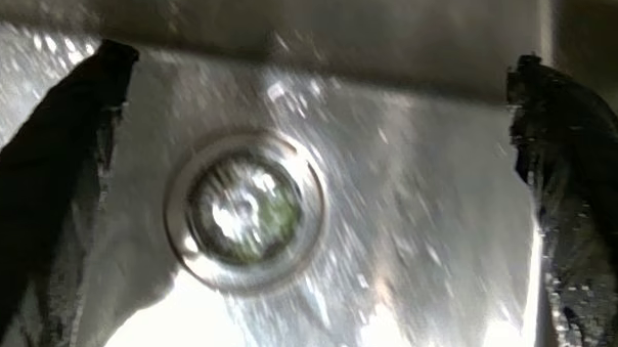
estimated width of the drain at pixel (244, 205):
0.120 metres.
